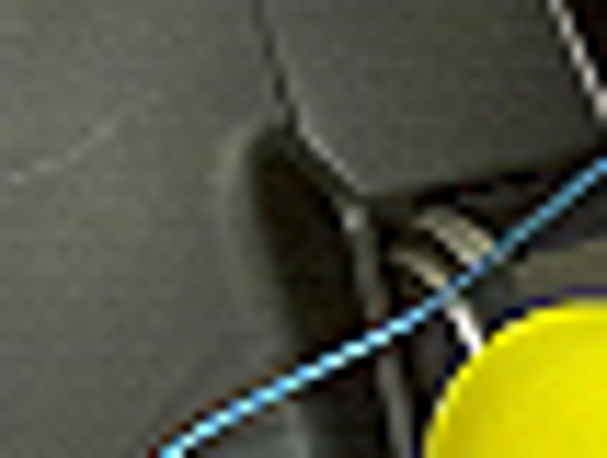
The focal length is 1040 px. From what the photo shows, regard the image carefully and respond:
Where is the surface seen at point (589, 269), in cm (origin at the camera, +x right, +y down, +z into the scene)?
(8.8, 1.2, 31.9)

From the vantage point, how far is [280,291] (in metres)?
0.420

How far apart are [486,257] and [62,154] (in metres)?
0.175

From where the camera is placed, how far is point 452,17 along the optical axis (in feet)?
1.736

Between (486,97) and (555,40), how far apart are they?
0.195 ft

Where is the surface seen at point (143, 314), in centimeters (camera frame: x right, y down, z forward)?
(-6.2, 3.3, 40.7)

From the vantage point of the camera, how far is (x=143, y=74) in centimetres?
43.1

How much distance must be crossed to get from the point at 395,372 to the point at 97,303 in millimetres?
117

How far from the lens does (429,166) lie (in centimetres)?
49.8

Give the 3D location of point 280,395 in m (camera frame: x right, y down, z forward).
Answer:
(-0.008, 0.060, 0.381)

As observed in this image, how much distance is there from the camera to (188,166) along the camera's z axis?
1.402 feet

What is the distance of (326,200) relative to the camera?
1.301 feet

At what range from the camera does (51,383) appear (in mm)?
392

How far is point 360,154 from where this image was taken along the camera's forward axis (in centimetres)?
48.6

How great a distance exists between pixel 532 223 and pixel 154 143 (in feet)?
0.546

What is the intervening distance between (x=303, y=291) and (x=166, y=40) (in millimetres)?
122

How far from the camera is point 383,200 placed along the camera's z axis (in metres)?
0.478
